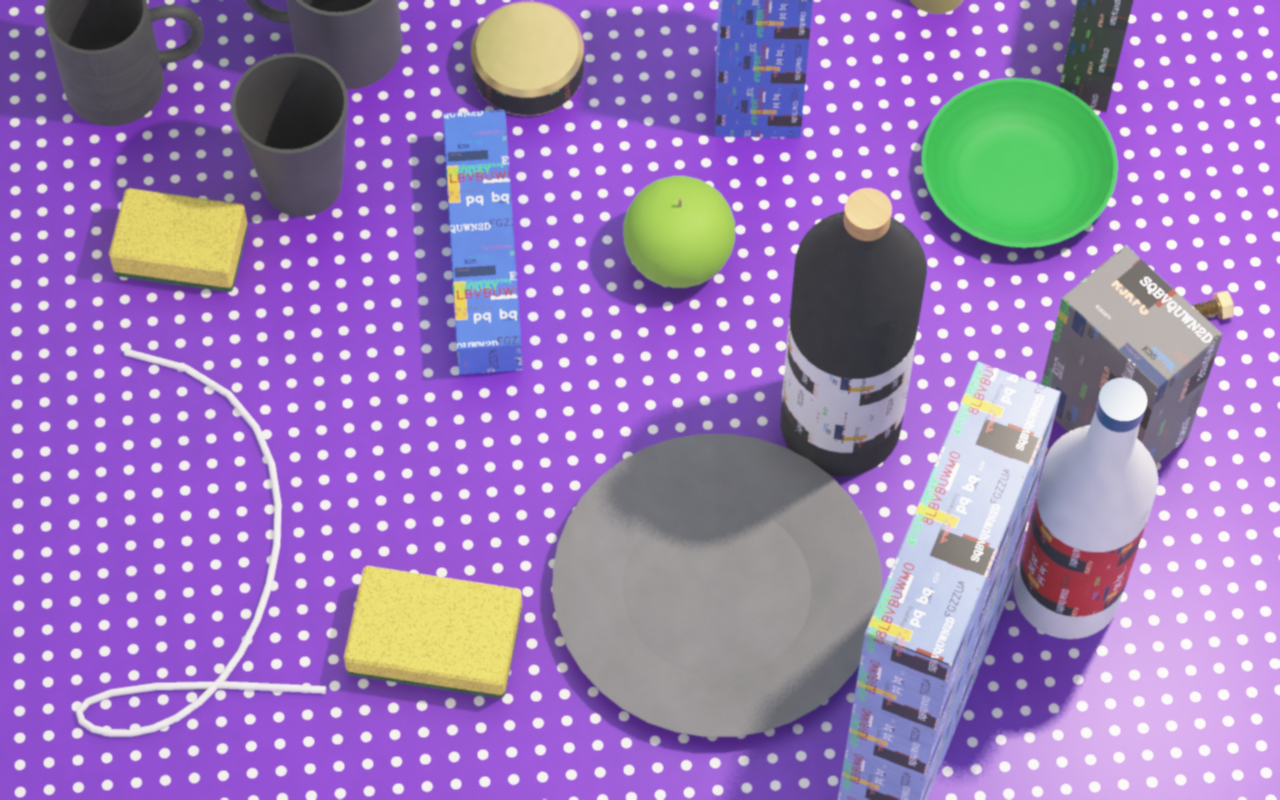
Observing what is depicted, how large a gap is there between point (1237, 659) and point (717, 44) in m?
0.597

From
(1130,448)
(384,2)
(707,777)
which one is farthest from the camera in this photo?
(384,2)

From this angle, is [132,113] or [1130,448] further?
[132,113]

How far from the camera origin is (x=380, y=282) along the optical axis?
2.534 m

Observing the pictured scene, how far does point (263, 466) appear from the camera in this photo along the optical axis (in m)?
2.466

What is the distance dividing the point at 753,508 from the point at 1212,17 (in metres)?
0.551

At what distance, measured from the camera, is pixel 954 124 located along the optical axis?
2.578 meters

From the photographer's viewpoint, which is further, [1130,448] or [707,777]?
[707,777]

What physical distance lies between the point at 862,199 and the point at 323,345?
19.25 inches

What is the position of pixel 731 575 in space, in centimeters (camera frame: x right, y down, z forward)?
(6.5, 12.4, 242.6)

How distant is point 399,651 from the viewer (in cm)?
237.3

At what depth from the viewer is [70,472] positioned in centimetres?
246.4

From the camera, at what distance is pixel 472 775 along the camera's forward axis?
93.01 inches

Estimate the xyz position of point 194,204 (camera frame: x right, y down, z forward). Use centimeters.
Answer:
(-32.8, -14.4, 252.4)

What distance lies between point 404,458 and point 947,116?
0.485 metres

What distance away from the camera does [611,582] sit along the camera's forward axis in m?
2.420

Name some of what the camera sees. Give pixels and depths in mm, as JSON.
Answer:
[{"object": "bowl", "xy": [1019, 162], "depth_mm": 2577}, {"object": "can", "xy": [527, 58], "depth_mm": 2580}]

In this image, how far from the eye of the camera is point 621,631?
2.403 metres
